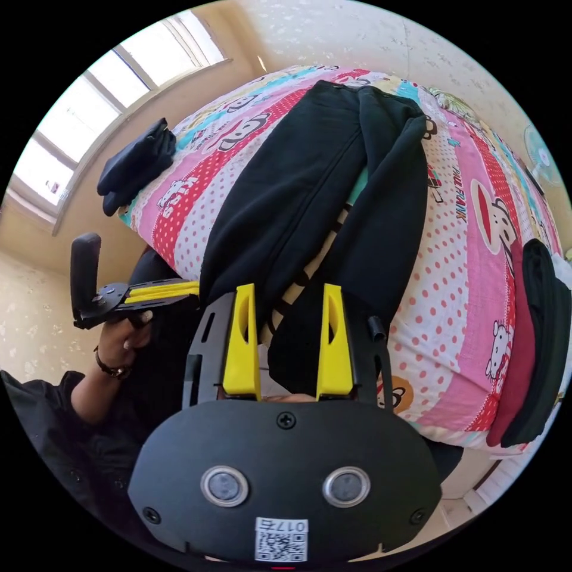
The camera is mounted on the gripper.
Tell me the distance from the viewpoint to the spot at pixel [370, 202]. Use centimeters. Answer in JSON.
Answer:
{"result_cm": 14.5}
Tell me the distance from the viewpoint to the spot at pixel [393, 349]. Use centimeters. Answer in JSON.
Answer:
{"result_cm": 13.5}
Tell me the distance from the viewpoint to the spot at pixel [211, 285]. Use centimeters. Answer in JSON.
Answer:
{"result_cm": 17.8}
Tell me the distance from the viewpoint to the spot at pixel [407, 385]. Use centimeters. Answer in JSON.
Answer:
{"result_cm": 12.5}
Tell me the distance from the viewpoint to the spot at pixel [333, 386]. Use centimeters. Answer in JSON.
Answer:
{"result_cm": 5.9}
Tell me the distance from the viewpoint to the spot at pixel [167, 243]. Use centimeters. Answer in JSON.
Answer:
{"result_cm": 23.9}
